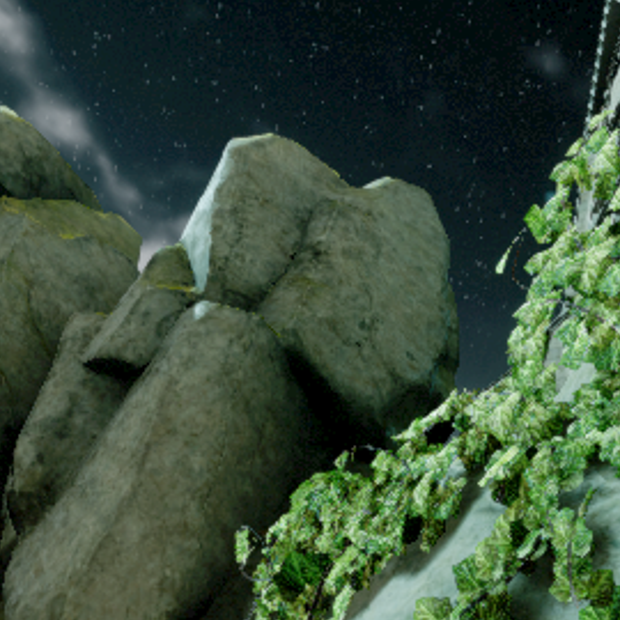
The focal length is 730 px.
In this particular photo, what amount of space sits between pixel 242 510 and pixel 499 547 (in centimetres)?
661

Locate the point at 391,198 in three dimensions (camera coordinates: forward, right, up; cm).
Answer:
(1281, 133, 169)

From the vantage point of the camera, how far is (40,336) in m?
11.1

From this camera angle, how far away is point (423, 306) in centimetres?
1168

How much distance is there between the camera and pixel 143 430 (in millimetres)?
8326

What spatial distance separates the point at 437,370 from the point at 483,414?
911cm

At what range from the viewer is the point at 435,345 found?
1147cm

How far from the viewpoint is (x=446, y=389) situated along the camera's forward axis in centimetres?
1181

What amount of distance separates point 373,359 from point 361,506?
22.3 feet

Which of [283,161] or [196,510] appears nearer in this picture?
[196,510]

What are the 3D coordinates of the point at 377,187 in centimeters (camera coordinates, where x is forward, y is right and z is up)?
(1290, 111, 188)

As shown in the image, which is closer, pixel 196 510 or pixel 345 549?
pixel 345 549

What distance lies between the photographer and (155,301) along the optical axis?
9749mm

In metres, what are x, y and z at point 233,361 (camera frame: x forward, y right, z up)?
(8.80, -0.92, -0.66)

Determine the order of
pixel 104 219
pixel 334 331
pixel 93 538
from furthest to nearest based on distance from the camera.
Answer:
pixel 104 219 → pixel 334 331 → pixel 93 538

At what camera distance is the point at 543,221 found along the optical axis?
10.8 ft

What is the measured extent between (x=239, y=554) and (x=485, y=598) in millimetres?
1803

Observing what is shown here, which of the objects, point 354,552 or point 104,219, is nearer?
point 354,552

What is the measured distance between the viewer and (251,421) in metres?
8.77

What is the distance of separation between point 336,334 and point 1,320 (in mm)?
4707

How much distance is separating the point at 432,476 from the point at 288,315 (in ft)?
23.2

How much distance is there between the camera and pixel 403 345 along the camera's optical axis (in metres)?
10.8

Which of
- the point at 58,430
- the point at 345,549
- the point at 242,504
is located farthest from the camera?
the point at 58,430
